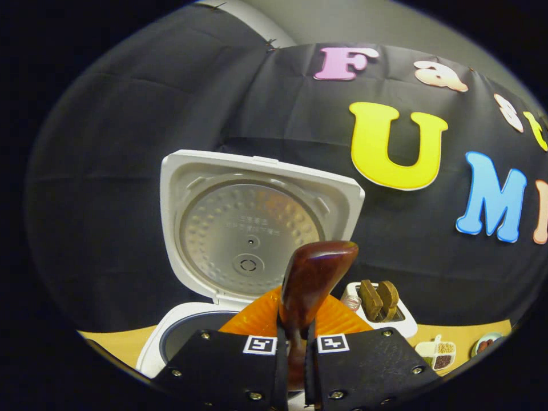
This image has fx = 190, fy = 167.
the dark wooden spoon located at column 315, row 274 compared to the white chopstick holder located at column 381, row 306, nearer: the dark wooden spoon
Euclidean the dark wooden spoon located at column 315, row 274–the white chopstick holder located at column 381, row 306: 28.1 cm
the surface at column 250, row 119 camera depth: 66.1 cm
